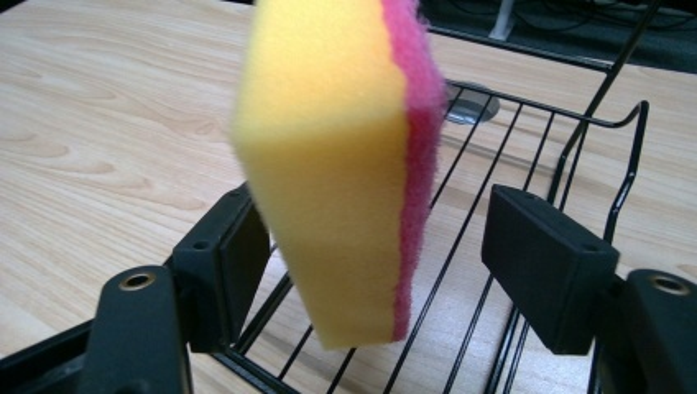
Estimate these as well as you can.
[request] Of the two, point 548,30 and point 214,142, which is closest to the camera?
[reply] Point 214,142
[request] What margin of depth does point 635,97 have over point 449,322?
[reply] 0.081m
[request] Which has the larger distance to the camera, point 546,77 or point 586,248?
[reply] Point 546,77
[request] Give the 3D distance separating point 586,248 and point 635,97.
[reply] 0.250m
